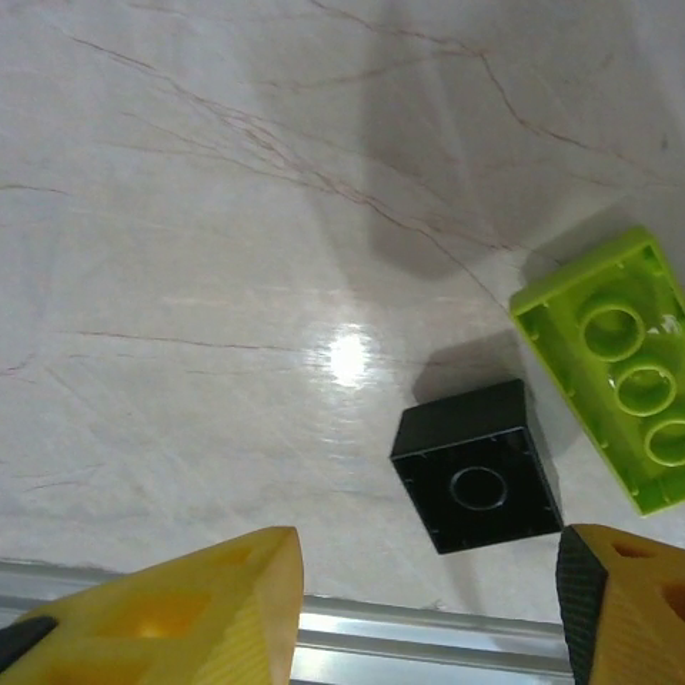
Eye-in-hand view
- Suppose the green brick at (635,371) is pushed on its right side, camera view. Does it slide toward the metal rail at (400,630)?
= yes
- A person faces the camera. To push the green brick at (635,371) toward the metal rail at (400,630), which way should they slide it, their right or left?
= right
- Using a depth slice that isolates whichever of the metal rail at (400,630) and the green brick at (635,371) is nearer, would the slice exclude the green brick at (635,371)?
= no
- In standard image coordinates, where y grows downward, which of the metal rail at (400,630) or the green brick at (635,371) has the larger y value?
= the metal rail
